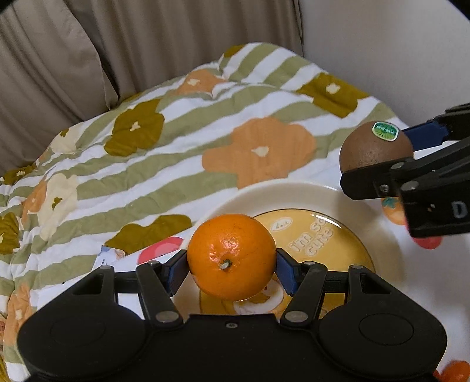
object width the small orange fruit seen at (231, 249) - 5.5 cm
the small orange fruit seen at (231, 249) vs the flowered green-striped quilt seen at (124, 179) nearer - The small orange fruit
